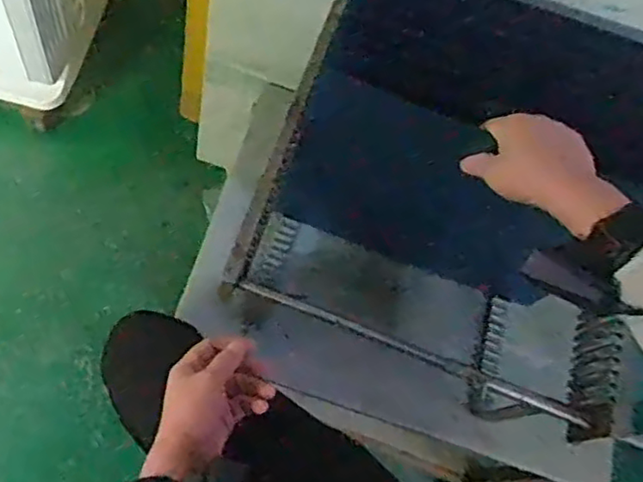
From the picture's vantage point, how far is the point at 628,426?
73.9cm

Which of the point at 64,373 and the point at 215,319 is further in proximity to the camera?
the point at 64,373

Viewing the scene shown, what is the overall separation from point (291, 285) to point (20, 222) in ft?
2.98

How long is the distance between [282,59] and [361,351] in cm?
46.5

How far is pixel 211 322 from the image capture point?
915 mm

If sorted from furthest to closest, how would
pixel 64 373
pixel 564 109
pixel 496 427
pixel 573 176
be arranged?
pixel 64 373
pixel 496 427
pixel 564 109
pixel 573 176

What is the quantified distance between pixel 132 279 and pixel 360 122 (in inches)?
31.92

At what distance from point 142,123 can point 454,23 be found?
40.14 inches

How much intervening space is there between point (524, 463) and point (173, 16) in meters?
1.47

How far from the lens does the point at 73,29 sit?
4.957 feet

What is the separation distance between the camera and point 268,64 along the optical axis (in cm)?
105.0

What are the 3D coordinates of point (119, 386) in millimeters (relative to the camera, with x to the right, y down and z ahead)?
(-239, 173, 755)

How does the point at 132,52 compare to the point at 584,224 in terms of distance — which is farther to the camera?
the point at 132,52

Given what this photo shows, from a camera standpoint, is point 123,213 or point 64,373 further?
point 123,213

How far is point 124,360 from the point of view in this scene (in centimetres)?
76.4

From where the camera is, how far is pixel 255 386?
644mm

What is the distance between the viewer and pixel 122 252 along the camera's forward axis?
5.052 ft

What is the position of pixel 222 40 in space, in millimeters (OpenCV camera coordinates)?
(-155, -317, 1005)

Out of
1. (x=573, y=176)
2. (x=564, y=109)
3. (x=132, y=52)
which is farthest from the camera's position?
(x=132, y=52)

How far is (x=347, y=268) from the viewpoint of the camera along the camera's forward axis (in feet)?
3.21

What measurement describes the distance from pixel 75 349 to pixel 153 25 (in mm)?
979

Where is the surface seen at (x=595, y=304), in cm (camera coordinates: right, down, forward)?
(21.7, 5.0, 57.5)

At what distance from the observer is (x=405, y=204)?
3.297 feet
